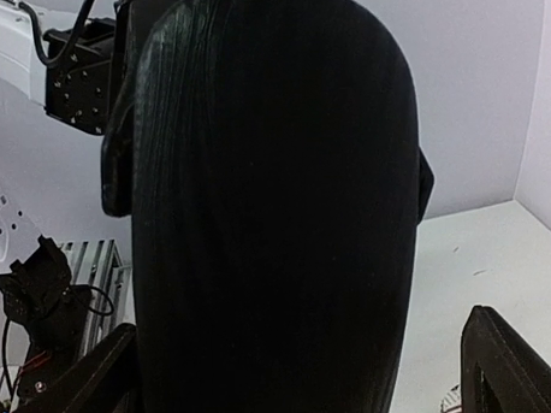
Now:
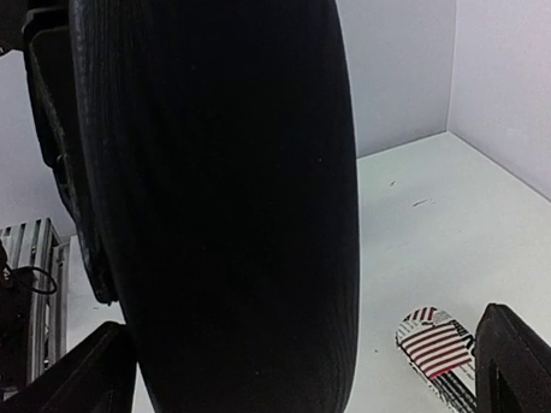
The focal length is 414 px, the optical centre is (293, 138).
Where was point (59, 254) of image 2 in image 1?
[118, 276]
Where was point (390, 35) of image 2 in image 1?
[470, 101]
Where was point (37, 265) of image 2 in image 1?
[96, 285]
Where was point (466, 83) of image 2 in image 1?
[538, 155]
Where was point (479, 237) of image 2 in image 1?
[533, 313]
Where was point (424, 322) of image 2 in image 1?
hidden
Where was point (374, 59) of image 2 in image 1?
[452, 124]
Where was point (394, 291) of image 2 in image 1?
[444, 359]
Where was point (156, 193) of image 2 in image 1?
on the gripper
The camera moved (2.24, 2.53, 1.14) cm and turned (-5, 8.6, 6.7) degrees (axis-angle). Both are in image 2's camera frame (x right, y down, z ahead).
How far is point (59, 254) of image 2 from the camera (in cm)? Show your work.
In image 1: (118, 276)
Lens distortion: too large to triangulate
Depth ≈ 52.9 cm
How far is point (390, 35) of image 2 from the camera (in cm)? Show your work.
In image 1: (470, 101)
Lens distortion: too large to triangulate
Depth ≈ 67.0 cm
